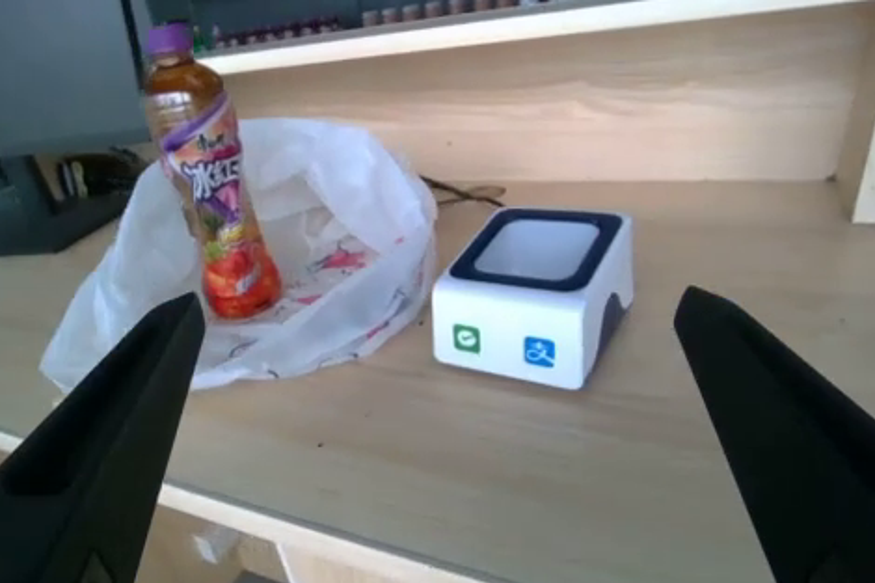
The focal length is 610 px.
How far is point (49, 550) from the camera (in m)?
0.065
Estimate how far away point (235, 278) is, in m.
0.489
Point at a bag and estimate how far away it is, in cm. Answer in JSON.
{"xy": [347, 306], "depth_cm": 42.8}
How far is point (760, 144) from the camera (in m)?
0.570
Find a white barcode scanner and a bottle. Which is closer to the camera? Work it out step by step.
White barcode scanner: pixel (538, 297), depth ≈ 34.6 cm
Bottle: pixel (211, 183), depth ≈ 45.4 cm
Comparison: 34.6 < 45.4
Closer to the camera: white barcode scanner
